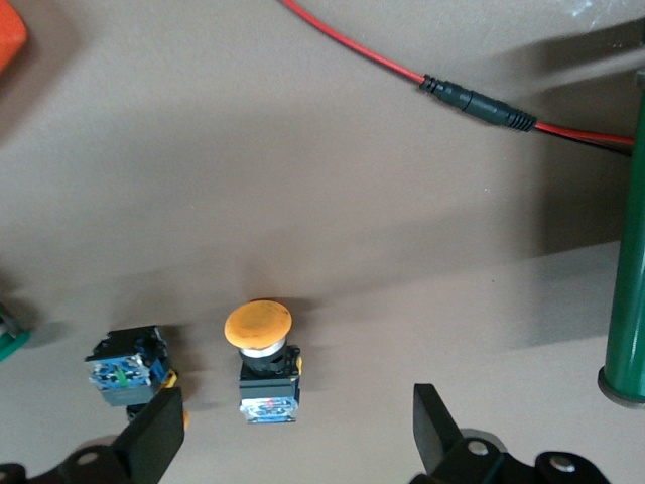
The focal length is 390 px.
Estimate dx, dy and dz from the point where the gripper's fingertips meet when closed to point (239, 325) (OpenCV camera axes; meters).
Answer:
(-0.039, -0.017, 0.060)

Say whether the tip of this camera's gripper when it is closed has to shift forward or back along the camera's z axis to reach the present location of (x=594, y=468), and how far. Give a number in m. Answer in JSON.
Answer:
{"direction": "back", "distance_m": 0.069}

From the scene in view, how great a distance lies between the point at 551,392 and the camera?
0.287 m

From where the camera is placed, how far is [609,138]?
0.651 feet

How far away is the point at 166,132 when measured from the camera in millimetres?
198

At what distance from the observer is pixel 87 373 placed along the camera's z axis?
271 millimetres

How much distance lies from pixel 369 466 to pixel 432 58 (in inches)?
11.99

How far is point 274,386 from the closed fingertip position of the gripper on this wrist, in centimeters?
8.1

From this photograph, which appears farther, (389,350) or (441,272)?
(389,350)

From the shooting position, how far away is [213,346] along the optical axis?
263 millimetres

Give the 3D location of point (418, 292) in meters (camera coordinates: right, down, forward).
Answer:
(0.058, 0.029, 0.245)

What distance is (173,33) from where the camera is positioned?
17.8 centimetres

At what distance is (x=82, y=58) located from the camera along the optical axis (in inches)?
7.17

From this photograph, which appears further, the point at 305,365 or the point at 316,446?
the point at 316,446

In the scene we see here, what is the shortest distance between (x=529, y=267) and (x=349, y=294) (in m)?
0.112

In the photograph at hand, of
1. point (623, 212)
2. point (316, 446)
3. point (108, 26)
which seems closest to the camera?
point (108, 26)

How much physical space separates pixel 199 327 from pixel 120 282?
0.055 metres

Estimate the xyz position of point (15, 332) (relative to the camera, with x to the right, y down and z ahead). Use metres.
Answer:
(-0.195, 0.054, 0.243)

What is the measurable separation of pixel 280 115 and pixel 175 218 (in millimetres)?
83

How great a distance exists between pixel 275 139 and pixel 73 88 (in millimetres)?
100

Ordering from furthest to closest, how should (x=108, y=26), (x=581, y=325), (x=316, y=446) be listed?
(x=316, y=446) → (x=581, y=325) → (x=108, y=26)

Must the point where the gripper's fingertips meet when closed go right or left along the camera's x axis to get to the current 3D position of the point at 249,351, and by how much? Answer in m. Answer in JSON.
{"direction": "left", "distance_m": 0.034}

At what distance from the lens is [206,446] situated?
0.307 meters

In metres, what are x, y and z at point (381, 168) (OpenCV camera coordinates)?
(0.030, -0.041, 0.208)

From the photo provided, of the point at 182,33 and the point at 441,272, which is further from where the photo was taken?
the point at 441,272

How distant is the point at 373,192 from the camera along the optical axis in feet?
0.703

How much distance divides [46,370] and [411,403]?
0.854 feet
